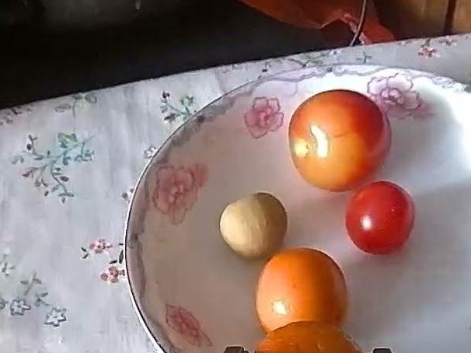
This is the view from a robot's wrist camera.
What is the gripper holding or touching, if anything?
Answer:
Possibly an orange fruit at the bottom edge.
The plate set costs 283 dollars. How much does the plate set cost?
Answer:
283 dollars
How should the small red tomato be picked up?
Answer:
Grip it gently around its sides so the soft skin doesn't split.
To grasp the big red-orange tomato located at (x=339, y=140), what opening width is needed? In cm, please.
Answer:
4.1 centimeters
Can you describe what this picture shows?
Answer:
A white plate with pink flowers holds several round fruits in red, orange and tan, on a floral tablecloth.
